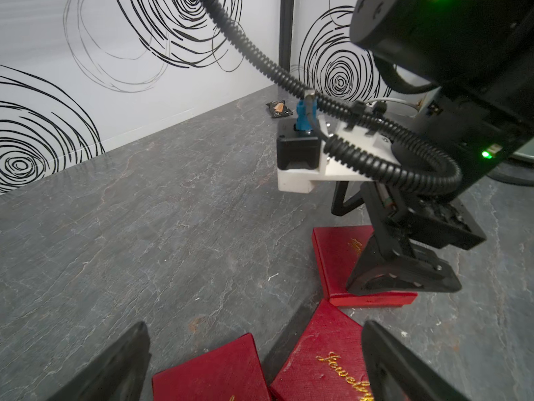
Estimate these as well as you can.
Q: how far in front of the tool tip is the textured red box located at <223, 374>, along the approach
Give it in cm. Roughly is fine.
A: approx. 4 centimetres
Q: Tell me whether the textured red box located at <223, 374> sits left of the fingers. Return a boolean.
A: true
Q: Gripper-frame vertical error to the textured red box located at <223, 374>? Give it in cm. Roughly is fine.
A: down by 11 centimetres
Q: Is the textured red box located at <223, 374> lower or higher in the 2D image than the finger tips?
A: lower
